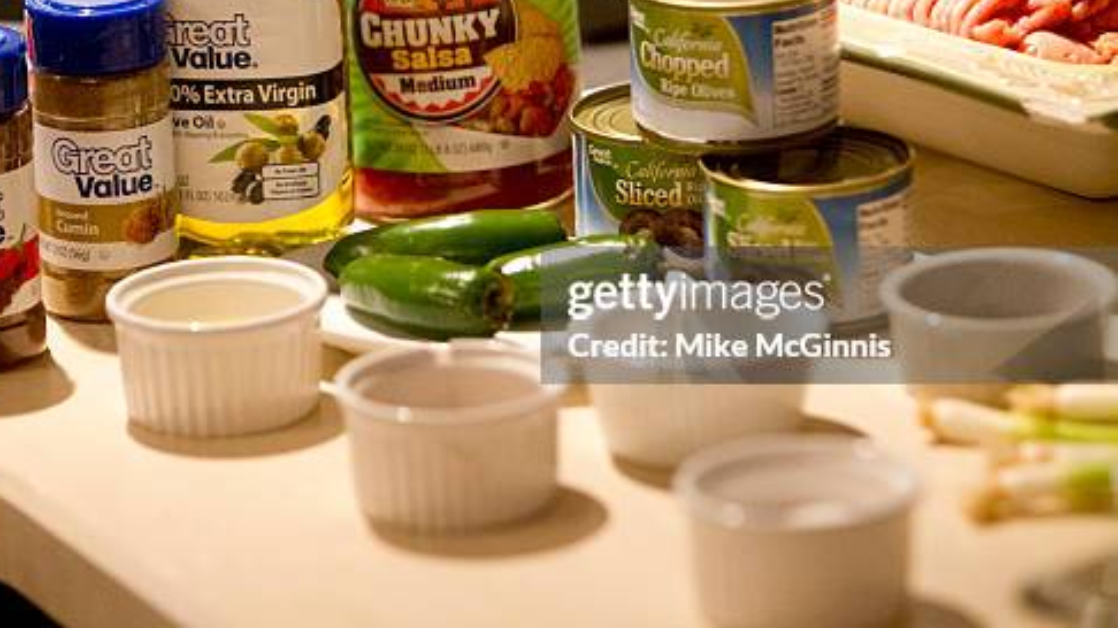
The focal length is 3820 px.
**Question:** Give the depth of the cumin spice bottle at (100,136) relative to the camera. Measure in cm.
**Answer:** 122

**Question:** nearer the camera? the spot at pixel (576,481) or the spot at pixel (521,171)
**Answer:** spot at pixel (576,481)

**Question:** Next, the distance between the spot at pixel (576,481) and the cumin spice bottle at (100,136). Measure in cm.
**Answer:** 21

